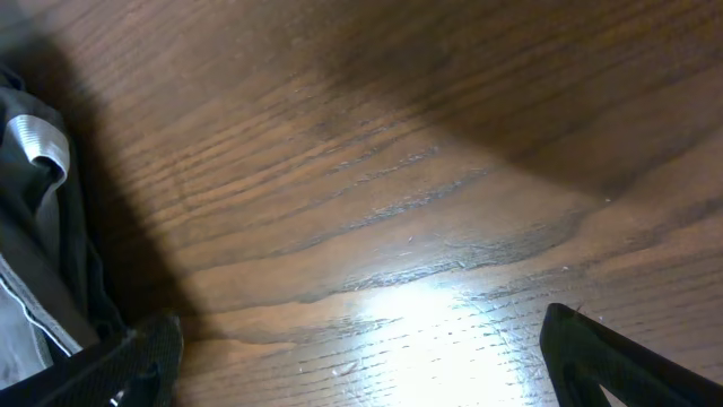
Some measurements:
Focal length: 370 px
Find the distance between point (292, 80) and the camera.
Answer:
16.5 cm
What distance separates point (478, 257) from the camera?
Answer:
15.5 cm
Estimate how far from the lens point (633, 380) is.
Answer:
6.3 cm
Depth estimate for point (706, 123), please.
Answer:
12.6 cm
Find the depth of point (288, 329).
Answer:
18.7 cm
i need the depth for point (704, 266)
Answer:
13.3 cm
How far away does point (417, 265) sit from the point where this was shot?
Answer:
16.3 cm
